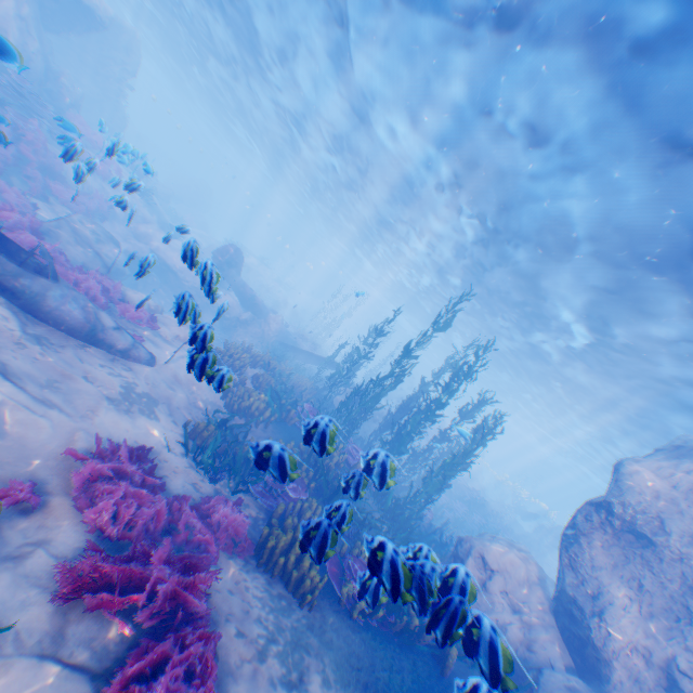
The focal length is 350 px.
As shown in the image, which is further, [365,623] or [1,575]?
[365,623]

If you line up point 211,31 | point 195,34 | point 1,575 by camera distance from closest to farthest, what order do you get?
point 1,575, point 211,31, point 195,34

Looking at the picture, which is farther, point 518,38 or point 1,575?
point 518,38

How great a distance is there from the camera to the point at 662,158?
8.37 m

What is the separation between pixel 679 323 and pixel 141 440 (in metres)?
17.0

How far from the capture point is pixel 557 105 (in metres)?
9.28

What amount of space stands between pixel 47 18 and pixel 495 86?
24.1m

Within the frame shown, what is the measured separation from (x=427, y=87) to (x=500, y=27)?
388 cm

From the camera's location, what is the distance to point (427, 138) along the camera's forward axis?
1466 cm

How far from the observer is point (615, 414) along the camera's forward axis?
23141 mm

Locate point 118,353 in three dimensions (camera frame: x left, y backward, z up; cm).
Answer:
(588, -895, -18)

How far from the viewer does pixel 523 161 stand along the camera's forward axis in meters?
11.7

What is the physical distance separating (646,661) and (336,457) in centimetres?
851

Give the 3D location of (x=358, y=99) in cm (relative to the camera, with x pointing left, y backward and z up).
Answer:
(-58, -1619, 1156)

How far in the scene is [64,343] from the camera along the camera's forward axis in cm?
775

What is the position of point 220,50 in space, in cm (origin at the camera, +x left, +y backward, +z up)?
(891, -2448, 2093)

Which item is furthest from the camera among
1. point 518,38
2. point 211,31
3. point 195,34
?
point 195,34

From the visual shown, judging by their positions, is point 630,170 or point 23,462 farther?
point 630,170

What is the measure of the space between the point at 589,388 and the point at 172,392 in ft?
81.5

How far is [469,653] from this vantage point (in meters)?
3.87

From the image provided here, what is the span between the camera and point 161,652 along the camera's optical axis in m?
3.63

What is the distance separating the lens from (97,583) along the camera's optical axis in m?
4.00

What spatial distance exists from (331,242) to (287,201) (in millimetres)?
9816
